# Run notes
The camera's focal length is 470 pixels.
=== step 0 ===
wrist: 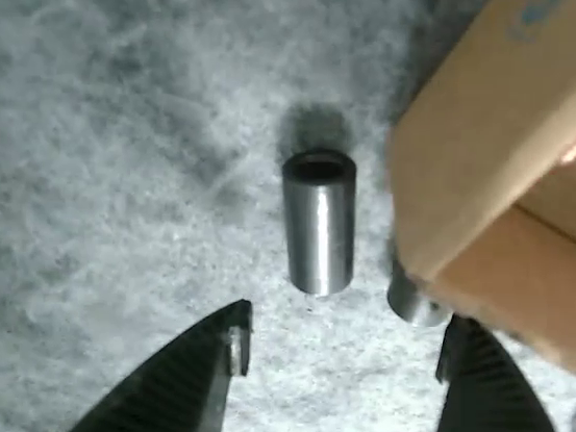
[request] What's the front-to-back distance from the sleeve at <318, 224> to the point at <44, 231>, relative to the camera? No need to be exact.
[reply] Around 0.03 m.
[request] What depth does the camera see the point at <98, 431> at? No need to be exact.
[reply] Around 0.08 m.
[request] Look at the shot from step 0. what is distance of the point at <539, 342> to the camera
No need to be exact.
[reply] Around 0.08 m.
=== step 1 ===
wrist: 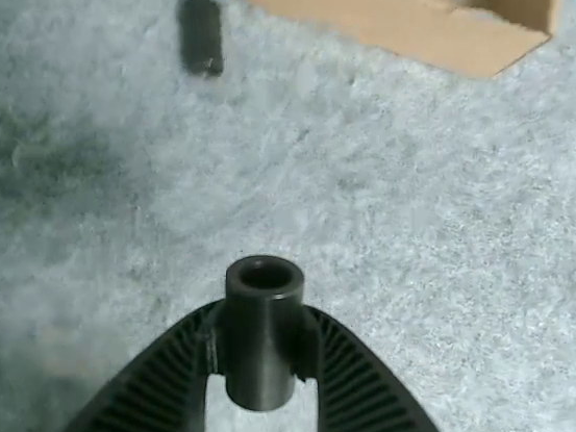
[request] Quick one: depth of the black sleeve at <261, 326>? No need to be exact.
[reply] Around 0.10 m.
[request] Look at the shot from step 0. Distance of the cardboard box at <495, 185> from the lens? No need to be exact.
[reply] Around 0.07 m.
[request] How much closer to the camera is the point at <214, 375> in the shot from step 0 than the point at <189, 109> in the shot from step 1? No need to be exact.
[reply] 0.14 m.
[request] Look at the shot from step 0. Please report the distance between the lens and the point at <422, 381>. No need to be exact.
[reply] Around 0.16 m.
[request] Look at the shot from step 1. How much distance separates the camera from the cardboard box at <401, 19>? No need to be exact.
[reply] Around 0.24 m.
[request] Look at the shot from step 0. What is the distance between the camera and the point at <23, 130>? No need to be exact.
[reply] Around 0.13 m.
